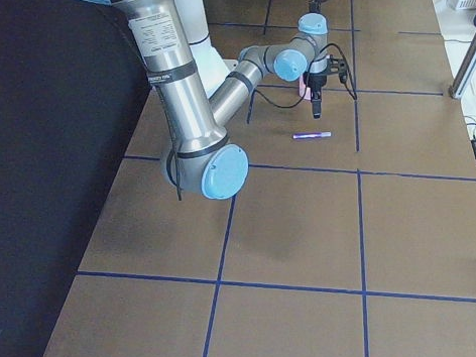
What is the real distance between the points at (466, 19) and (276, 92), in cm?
117.6
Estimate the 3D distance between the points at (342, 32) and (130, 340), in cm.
146.3
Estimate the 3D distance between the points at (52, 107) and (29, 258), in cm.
40.7
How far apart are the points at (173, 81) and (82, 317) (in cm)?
70.0
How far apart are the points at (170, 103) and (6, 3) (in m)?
0.467
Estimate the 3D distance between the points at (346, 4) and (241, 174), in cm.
138.4
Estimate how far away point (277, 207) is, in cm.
116.0
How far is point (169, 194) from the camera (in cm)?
118.8
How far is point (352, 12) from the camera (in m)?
1.788
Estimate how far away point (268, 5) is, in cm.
181.5
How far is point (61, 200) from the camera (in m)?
1.094
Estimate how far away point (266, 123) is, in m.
1.361
